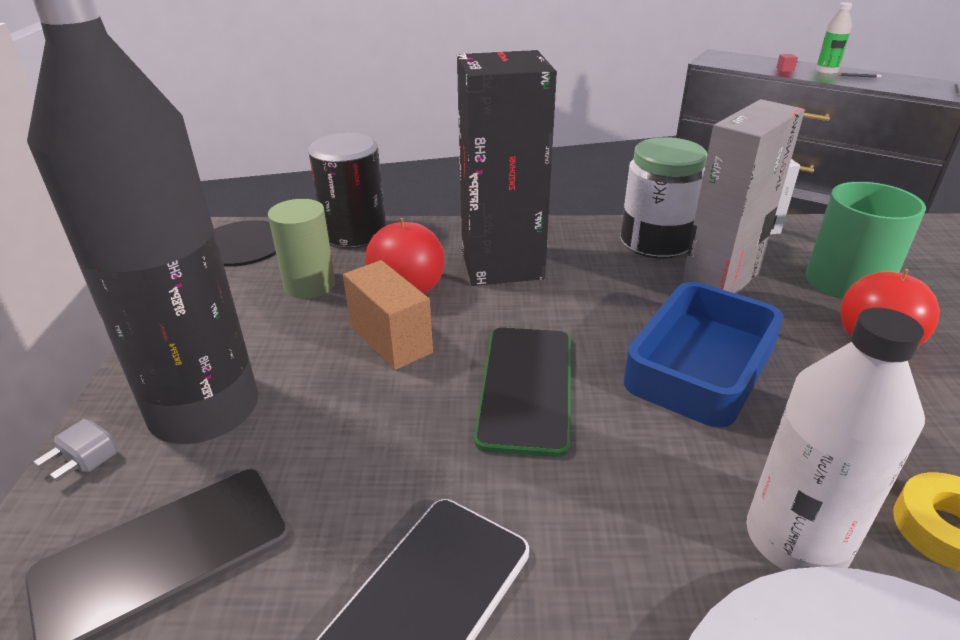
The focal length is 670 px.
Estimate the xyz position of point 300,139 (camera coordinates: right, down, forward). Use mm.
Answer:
(-852, -856, 3163)

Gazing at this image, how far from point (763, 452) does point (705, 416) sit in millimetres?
48

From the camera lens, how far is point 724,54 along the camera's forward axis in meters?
2.07

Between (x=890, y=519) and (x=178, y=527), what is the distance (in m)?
0.48

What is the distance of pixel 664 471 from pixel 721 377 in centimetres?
12.2

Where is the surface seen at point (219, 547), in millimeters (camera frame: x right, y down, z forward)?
(-167, 146, 428)

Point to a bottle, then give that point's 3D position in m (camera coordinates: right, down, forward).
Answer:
(839,446), at (0.191, 0.067, 0.354)

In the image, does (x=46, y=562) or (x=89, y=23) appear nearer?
(x=89, y=23)

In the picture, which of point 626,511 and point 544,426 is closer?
point 626,511

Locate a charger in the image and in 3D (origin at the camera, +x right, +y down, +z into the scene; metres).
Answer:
(80, 449), at (-0.286, 0.093, 0.478)

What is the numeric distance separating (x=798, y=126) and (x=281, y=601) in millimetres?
574

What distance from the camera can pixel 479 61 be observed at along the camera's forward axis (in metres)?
0.60

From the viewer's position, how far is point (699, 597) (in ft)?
1.33

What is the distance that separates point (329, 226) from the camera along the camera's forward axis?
740 mm

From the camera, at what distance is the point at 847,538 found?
0.39 meters

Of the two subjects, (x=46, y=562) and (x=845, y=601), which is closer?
(x=845, y=601)

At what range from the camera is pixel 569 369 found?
569 millimetres

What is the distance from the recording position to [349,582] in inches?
16.37

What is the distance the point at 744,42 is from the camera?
338.0cm
